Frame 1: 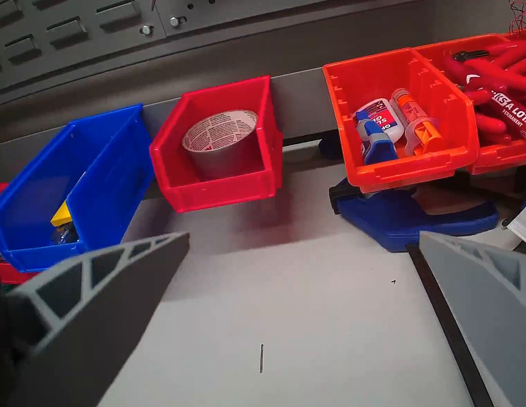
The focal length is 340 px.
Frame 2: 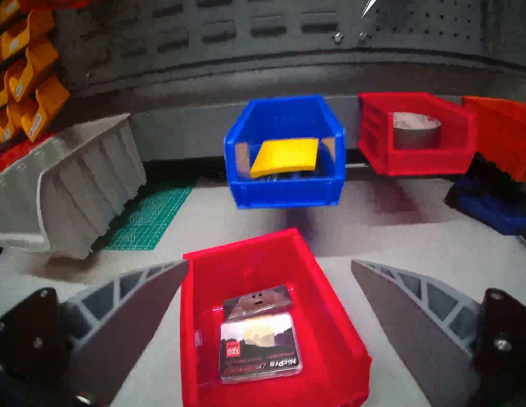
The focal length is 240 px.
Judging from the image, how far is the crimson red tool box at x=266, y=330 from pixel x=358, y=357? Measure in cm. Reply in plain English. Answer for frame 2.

It comes to 9.2 cm.

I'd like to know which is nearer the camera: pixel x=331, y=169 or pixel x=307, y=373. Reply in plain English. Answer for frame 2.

Looks like pixel x=307, y=373.

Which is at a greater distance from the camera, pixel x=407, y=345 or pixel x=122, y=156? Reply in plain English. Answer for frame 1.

That would be pixel x=122, y=156.

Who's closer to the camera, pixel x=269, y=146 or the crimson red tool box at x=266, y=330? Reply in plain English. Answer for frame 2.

Closer: the crimson red tool box at x=266, y=330

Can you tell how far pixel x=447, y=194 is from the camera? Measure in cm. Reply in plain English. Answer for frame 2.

33.5 cm.

